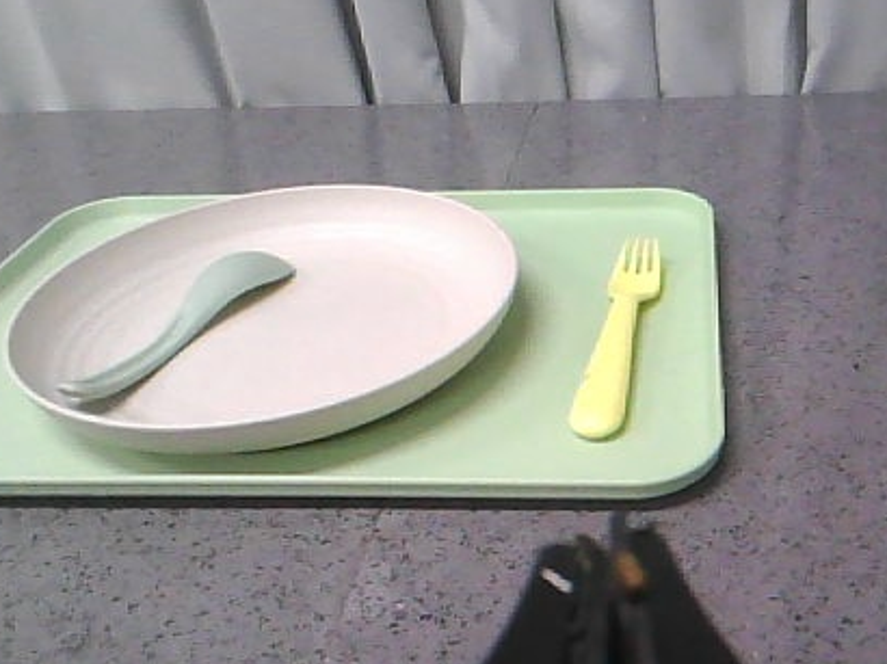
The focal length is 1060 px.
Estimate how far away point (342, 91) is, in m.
0.814
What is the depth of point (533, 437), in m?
0.427
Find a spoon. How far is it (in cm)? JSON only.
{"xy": [232, 277], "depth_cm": 52.9}
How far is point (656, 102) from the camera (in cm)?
77.6
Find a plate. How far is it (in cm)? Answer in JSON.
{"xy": [396, 299], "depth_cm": 53.2}
